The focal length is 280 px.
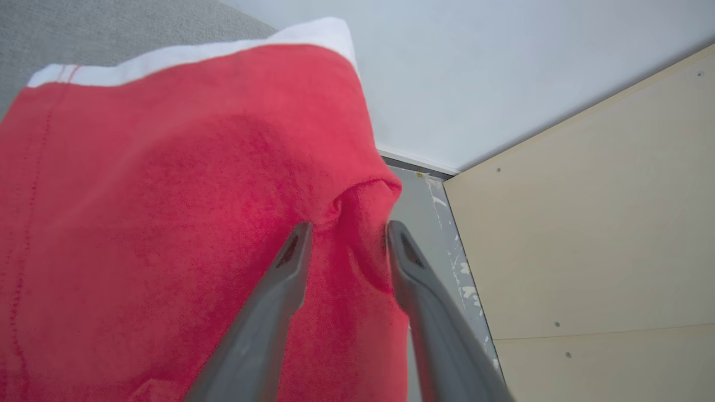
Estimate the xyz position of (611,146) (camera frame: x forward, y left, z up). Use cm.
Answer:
(53.4, -51.8, 15.5)

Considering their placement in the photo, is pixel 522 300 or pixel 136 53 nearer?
pixel 136 53

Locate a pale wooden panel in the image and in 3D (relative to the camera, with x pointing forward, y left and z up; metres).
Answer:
[586, 223], at (0.566, -0.488, -0.002)

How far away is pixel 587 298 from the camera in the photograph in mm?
548

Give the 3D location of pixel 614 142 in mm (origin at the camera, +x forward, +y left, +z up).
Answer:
(529, -520, 162)

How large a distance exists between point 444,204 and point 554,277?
0.455m

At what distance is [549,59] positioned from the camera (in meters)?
0.545

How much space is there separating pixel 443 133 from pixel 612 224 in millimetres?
421

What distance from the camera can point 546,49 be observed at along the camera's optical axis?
0.521 metres

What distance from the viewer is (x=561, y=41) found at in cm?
50.8

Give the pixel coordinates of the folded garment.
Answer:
[167, 195]

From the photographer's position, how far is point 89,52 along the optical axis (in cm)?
15.6

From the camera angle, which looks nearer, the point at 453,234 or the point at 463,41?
the point at 463,41

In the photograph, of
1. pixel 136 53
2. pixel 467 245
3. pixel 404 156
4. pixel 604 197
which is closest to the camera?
pixel 136 53

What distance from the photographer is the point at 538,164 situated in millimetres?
668

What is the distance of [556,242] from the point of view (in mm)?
618

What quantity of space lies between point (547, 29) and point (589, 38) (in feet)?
0.376

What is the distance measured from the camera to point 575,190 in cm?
59.3

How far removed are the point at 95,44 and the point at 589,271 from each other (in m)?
0.787
